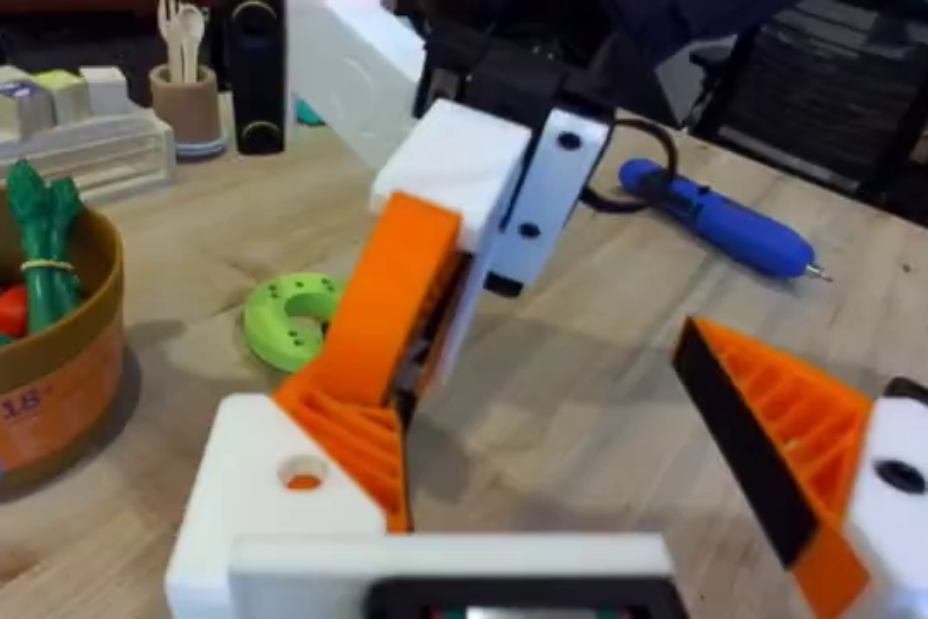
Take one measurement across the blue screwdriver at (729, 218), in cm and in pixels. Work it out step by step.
Actual size ≈ 4.2 cm
Opposite edges: (716, 244), (737, 203)
Size in pixels = √((737 - 716)² + (244 - 203)²) = 46 px
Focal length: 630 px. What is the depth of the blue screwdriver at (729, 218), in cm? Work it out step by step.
Depth = focal length · actual size / size in pixels = 630 · 4.2 / 46 = 57.5 cm
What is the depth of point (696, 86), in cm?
199.0
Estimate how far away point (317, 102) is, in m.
0.284
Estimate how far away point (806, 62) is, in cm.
147.9
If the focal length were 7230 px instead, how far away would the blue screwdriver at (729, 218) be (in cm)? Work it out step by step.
Depth = focal length · actual size / size in pixels = 7230 · 4.2 / 46 = 660.1 cm
